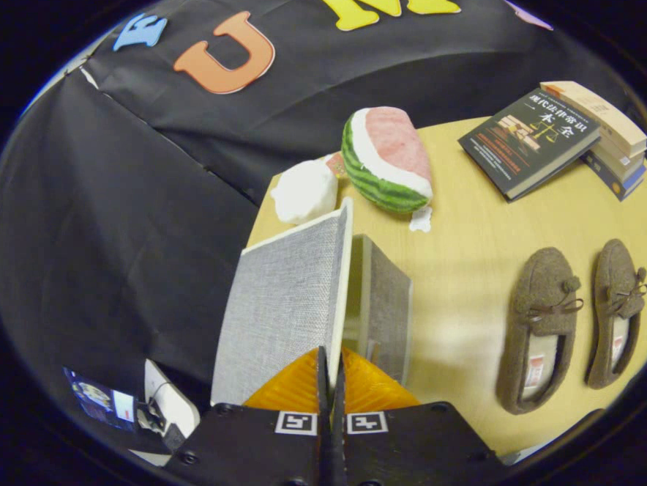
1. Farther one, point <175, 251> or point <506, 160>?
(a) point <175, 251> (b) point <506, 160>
(a) point <175, 251>
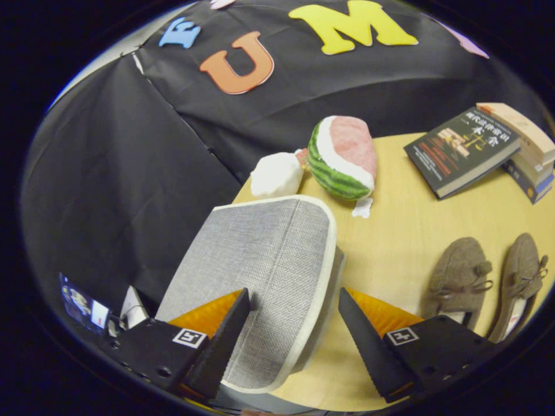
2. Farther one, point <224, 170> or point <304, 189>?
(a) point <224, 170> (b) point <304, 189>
(a) point <224, 170>
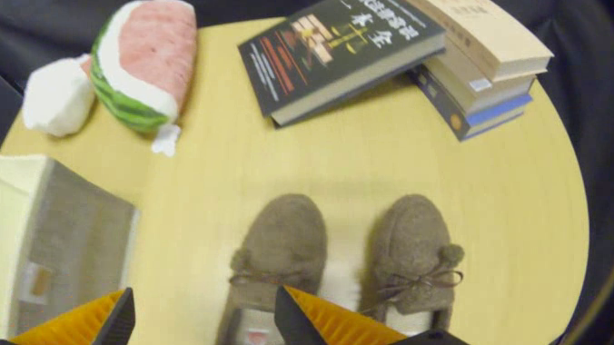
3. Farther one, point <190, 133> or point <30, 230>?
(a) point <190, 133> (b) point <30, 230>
(a) point <190, 133>
